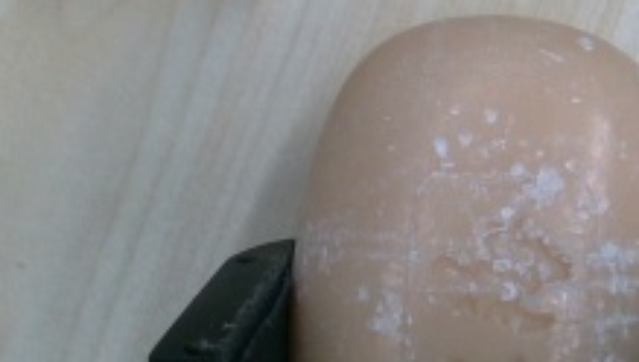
I need to know: is the surface at (398, 103) nearer the camera than the surface at (237, 56) is? Return a boolean.
Answer:
True
Find the distance between the surface at (167, 325) and the camera. (in meters) Answer in a sentence.
Answer:
Looking through the camera, the surface at (167, 325) is about 0.127 metres away.
Between the surface at (275, 77) and the surface at (86, 129), what's the distance (meters)? Answer in a sentence.
Answer:
The actual distance between the surface at (275, 77) and the surface at (86, 129) is close to 0.039 metres.
distance camera the surface at (275, 77)
(in meters) Answer in a sentence.
Answer:
The surface at (275, 77) sits 0.132 metres from the camera.
